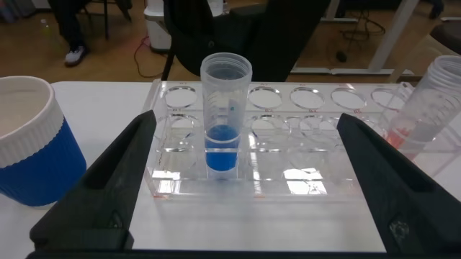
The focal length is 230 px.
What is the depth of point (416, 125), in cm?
16.2
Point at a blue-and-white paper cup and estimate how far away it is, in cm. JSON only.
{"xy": [42, 160], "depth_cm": 16.5}
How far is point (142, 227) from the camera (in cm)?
18.9
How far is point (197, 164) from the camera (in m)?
0.230
